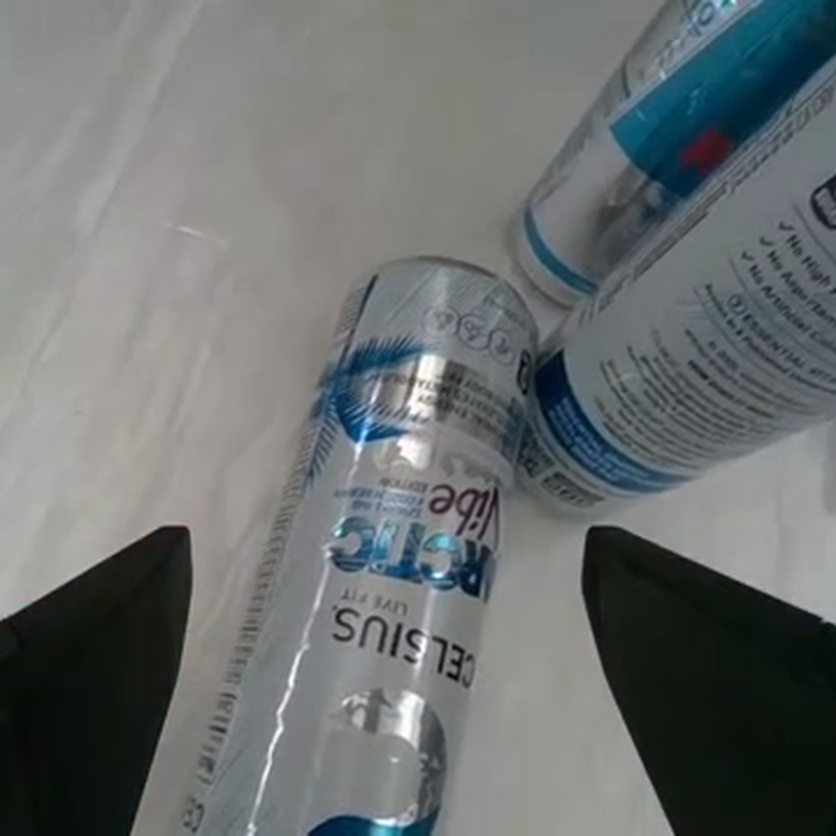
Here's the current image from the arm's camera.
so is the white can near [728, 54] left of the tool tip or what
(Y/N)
N
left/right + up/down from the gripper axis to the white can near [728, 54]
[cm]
9.2 cm right / 7.9 cm up
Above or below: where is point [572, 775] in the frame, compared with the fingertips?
below
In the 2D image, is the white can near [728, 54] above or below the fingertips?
above
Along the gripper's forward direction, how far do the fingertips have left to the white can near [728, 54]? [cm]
10.8 cm
